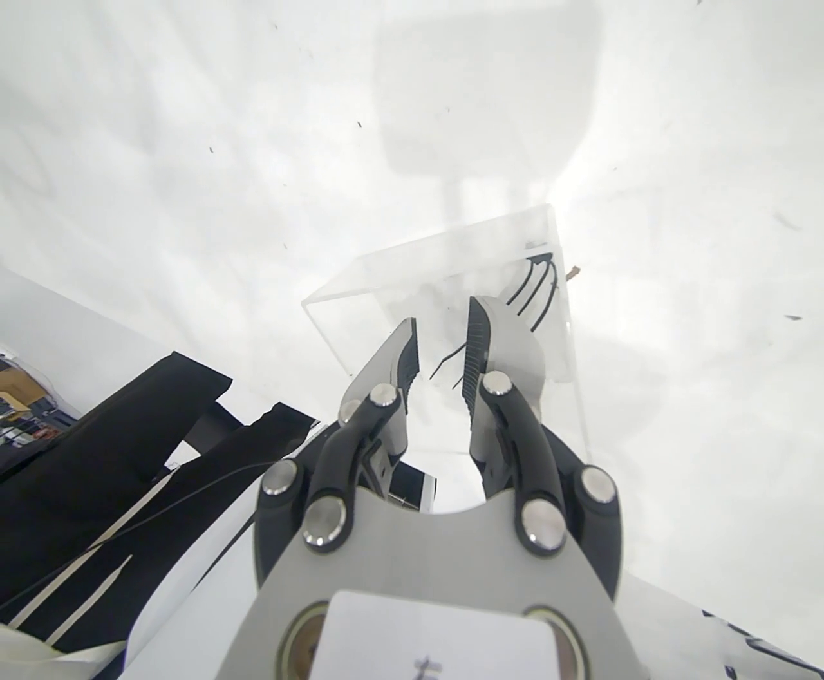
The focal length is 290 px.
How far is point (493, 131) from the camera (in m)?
0.094
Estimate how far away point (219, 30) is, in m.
0.101
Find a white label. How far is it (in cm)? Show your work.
Pixel: (439, 644)
Edge pixels: (320, 635), (554, 635)
Size in pixels = 554 - 320 = 234 px
True size ≈ 3.7 cm
Depth = focal length · true size / size in pixels = 290 · 3.7 / 234 = 4.6 cm
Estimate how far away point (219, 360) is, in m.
0.232
